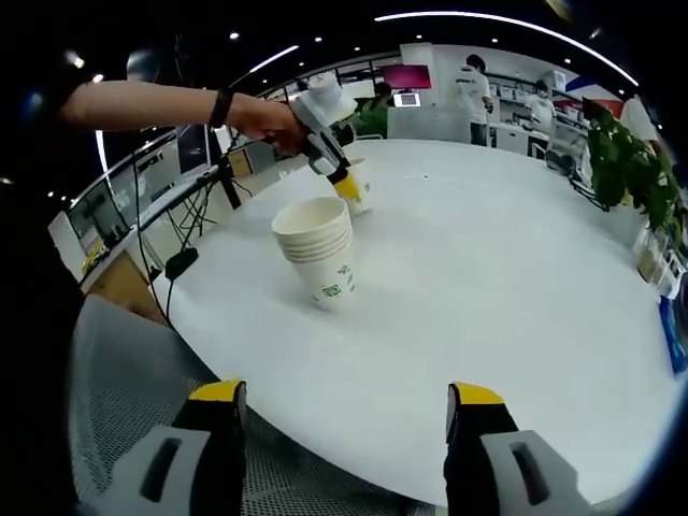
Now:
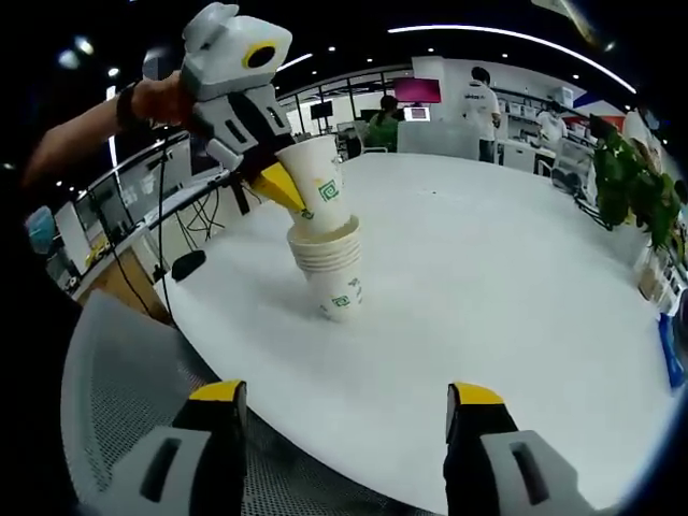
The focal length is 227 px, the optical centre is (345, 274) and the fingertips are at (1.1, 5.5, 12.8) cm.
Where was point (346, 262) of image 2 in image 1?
[334, 250]
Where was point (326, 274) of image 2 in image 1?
[314, 264]
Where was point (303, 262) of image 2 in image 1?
[291, 253]
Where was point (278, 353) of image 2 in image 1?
[273, 346]
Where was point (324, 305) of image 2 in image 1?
[315, 296]
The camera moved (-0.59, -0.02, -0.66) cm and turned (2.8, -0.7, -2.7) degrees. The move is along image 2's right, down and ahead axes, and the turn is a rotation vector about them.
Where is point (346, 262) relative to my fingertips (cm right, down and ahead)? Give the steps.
Match in image 1: (334, 250)
Lens distortion: small
With the camera's turn undone = (334, 250) rotated by (-2.8, 0.7, 2.7) degrees = (338, 261)
Shift in x = 338 - 346 = -8 px, too small to triangulate
Estimated depth ~ 21.2 cm
Right of the camera = (x - centre x) * depth / focal length = (346 - 345) * 21.2 / 227 = 0.1 cm
Down from the camera = (y - centre y) * depth / focal length = (262 - 274) * 21.2 / 227 = -1.1 cm
Offset = (right, down, depth) - fingertips = (0.1, -1.1, 21.2) - (1.1, 5.5, 12.8) = (-1.0, -6.6, 8.4) cm
Between the fingers? no
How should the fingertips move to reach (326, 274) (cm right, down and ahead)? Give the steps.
Match in image 1: (314, 264)
Lens distortion: small
With the camera's turn undone = (314, 264) rotated by (-2.8, 0.7, 2.7) degrees = (317, 274)
Shift in x = 317 - 326 = -9 px, too small to triangulate
Estimated depth ~ 21.7 cm
Right of the camera = (x - centre x) * depth / focal length = (326 - 345) * 21.7 / 227 = -1.8 cm
Down from the camera = (y - centre y) * depth / focal length = (274 - 274) * 21.7 / 227 = 0.0 cm
Offset = (right, down, depth) - fingertips = (-1.8, 0.0, 21.7) - (1.1, 5.5, 12.8) = (-2.9, -5.5, 8.9) cm
Between the fingers? no
